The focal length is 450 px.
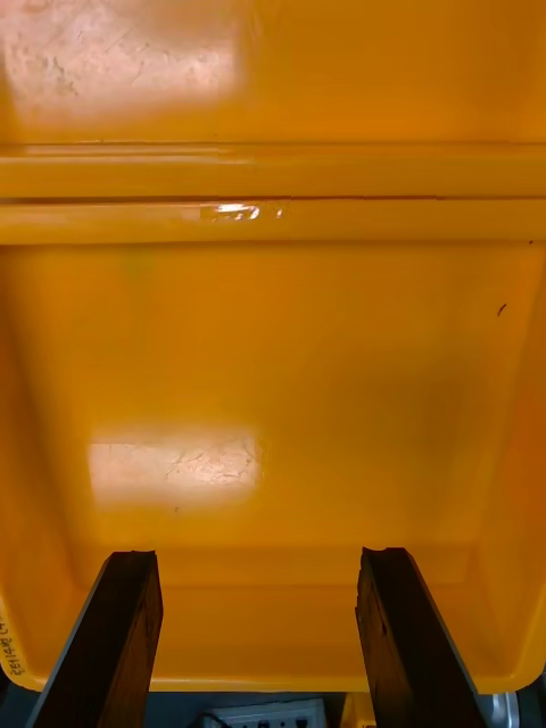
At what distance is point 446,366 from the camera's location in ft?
0.873

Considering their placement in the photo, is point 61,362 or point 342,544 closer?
point 61,362

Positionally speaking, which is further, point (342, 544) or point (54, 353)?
point (342, 544)

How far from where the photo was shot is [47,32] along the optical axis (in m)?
0.201

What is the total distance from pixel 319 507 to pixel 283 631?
9.6cm

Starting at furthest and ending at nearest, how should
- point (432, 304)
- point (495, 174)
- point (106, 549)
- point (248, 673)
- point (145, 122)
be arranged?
1. point (106, 549)
2. point (248, 673)
3. point (432, 304)
4. point (145, 122)
5. point (495, 174)

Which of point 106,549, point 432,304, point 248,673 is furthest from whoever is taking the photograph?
point 106,549

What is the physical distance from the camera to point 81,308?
10.02 inches

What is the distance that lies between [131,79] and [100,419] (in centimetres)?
19.2

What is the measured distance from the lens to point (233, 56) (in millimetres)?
204

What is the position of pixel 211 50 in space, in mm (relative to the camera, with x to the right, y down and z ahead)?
(-23, -139, 203)

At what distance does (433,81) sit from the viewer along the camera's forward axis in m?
0.206

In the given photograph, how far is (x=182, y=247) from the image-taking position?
239 millimetres

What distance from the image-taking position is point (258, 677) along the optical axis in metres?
0.296

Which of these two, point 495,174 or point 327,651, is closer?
point 495,174

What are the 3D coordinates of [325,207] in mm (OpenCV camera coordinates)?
(24, -55, 169)

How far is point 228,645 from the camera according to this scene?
0.312 m

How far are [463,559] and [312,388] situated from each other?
0.609 ft

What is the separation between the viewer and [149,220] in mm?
172

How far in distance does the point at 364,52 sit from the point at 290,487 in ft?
0.826

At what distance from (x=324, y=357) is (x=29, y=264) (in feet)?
0.572

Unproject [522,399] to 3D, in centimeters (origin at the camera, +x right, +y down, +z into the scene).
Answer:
(15.7, 2.8, 26.7)

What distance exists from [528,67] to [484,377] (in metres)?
0.160
